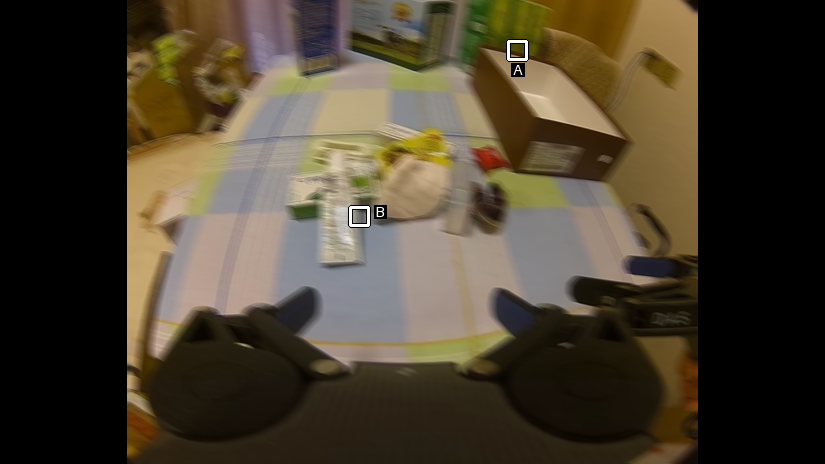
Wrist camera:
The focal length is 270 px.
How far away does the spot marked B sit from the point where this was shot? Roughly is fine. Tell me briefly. About 35 cm from the camera.
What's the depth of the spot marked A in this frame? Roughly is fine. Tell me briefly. Depth: 60 cm.
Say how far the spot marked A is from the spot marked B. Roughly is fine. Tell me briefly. They're about 67 cm apart.
